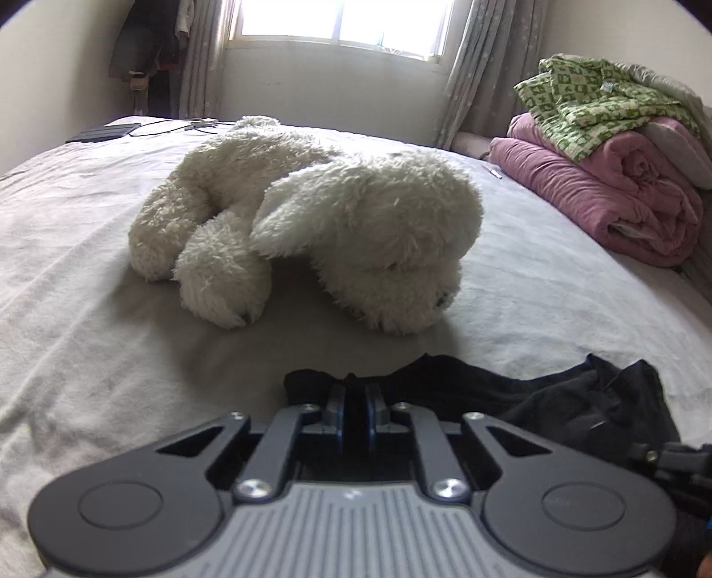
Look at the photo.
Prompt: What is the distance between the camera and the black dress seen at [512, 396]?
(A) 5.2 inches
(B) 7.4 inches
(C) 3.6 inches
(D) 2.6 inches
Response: A

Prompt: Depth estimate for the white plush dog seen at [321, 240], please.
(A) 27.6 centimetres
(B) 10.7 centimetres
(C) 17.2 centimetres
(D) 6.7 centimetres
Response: C

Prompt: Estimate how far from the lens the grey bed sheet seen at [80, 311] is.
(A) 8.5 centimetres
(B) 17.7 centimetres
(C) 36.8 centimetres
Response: B

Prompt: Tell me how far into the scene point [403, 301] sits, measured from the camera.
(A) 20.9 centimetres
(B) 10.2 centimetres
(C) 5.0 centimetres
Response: A

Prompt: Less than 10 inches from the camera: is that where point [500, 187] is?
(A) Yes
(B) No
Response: B

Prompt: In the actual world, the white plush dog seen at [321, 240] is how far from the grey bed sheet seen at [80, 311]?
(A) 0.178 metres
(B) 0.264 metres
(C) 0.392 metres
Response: A

